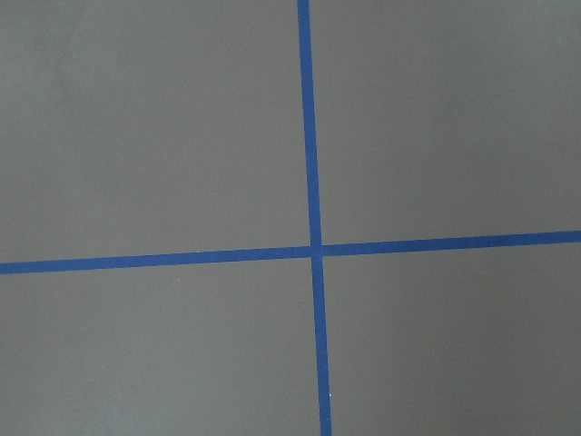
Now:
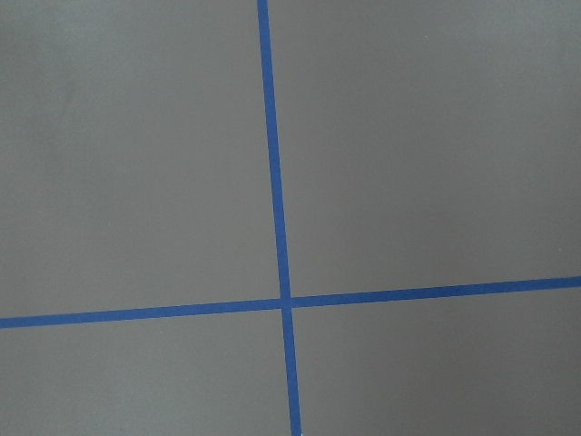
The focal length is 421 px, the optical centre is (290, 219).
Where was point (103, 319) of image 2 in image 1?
[115, 265]
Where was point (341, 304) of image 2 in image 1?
[377, 253]
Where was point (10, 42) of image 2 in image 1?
out of view
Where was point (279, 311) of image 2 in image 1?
[308, 259]
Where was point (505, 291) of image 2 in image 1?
[555, 241]
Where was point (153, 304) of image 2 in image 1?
[170, 250]
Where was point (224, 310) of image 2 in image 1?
[248, 257]
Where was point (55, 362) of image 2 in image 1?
[61, 312]
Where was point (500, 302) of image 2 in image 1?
[550, 254]
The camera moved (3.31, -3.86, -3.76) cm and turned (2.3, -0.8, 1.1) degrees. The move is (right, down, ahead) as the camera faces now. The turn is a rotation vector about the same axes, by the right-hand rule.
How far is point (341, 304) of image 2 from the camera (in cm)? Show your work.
Same point in image 1: (377, 253)
Lens distortion: small
With the camera's turn undone = (377, 253) rotated by (-2.3, 0.8, -1.1) degrees = (384, 268)
Disparity in x = 384 - 341 = 43 px
Pixels from centre = 384 - 290 = 94 px
Depth = (focal length · move right - pixels from centre · move ahead) / disparity = (421 · 3.31 - 94 · (-3.76)) / 43 = (1393.51 - (-353.44)) / 43 = 1746.95 / 43 = 40.6 cm
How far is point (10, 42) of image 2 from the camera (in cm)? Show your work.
Same point in image 1: out of view, so can't triangulate
Depth by eye ≈ 41.9 cm
